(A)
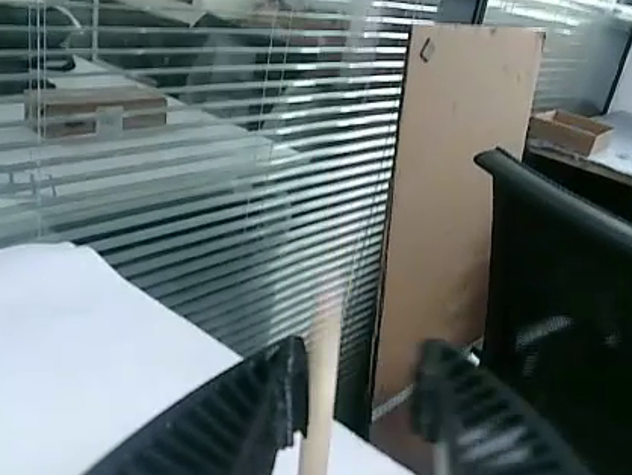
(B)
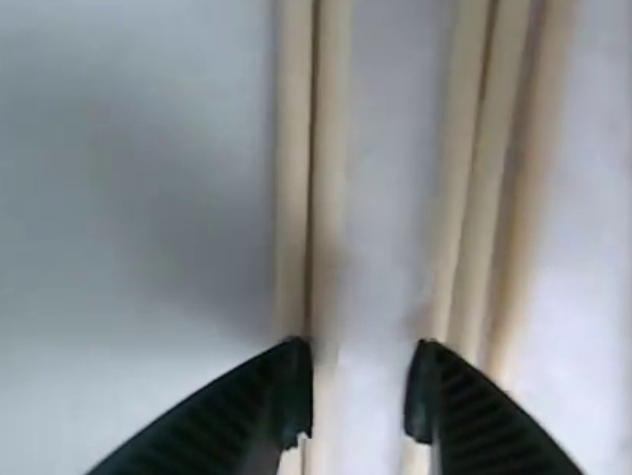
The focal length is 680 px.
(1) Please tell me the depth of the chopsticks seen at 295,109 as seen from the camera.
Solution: 5.0 inches
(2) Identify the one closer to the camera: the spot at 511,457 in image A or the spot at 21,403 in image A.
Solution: the spot at 511,457 in image A
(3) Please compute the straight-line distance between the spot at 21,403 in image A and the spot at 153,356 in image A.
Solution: 4.1 inches
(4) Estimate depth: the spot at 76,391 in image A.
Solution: 19.9 inches
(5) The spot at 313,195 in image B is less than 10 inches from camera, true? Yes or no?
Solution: yes
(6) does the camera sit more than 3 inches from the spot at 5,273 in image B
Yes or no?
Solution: yes
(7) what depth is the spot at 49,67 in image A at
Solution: 26.6 inches
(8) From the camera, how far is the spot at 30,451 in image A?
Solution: 17.8 inches
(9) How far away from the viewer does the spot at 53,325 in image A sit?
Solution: 22.5 inches
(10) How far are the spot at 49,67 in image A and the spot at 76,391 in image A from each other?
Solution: 13.2 inches
